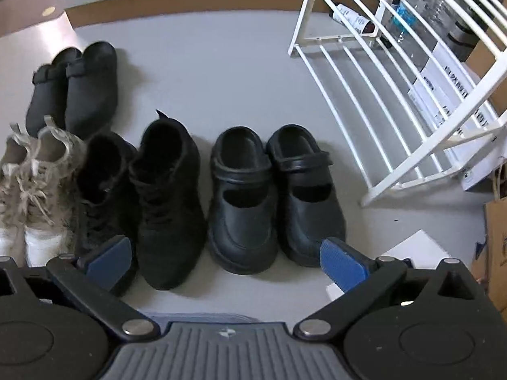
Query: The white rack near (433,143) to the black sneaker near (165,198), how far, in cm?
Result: ~40.0 cm.
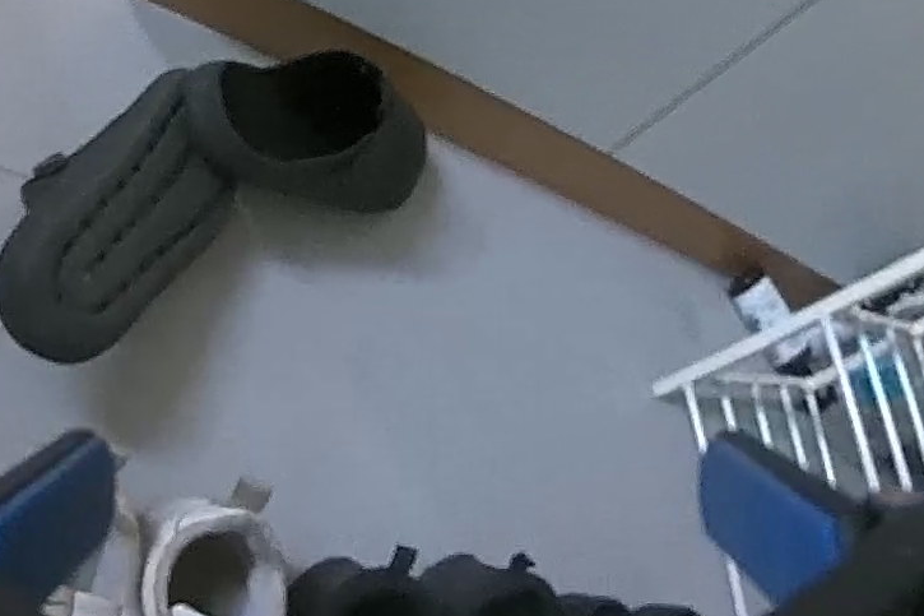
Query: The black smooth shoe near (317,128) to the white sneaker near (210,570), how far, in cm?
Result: ~35.9 cm.
